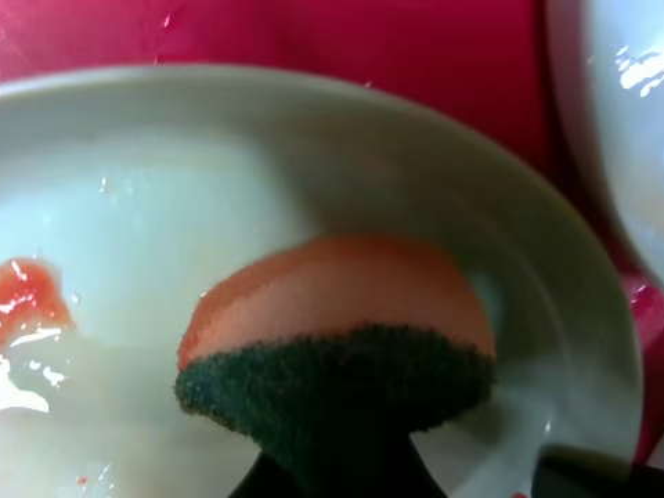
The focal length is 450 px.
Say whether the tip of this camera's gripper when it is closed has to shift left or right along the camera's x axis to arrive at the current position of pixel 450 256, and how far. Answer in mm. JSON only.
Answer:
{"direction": "right", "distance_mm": 22}

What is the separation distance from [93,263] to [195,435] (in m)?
0.043

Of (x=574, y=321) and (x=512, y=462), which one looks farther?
(x=512, y=462)

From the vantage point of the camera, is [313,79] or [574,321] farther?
[574,321]

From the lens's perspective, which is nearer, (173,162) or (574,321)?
(173,162)

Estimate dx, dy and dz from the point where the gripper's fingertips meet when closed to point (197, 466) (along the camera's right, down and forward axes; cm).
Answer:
(-3.1, 1.4, 0.4)

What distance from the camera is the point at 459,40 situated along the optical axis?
0.264ft

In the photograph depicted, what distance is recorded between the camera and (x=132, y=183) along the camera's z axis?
7.5 centimetres

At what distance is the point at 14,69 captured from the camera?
6.5 centimetres

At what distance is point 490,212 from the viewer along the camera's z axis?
84 millimetres

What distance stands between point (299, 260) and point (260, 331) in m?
0.015

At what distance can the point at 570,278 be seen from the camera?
0.290 ft

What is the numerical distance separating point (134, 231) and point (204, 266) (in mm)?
13

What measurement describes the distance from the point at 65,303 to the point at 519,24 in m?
0.097

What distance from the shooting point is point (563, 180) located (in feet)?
0.316

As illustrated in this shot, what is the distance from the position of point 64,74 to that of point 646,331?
147 millimetres

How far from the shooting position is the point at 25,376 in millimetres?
83

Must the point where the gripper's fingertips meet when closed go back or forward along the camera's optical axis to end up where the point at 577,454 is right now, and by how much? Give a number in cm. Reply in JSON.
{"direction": "forward", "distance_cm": 1.9}

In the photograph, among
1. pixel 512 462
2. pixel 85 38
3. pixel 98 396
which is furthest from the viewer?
pixel 512 462

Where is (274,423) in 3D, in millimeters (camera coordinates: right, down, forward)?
(-9, 27, 69)

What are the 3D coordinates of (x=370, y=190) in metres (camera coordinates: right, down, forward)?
(0.007, -0.011, 0.081)

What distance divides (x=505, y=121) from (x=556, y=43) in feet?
0.055

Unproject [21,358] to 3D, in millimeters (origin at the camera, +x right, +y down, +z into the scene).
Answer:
(-56, 20, 82)

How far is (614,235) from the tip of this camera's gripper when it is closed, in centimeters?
7.5

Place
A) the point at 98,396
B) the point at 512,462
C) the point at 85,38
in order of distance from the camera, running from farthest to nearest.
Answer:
the point at 512,462 → the point at 98,396 → the point at 85,38

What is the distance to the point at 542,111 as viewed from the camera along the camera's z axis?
0.089 metres

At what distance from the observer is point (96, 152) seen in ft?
0.234
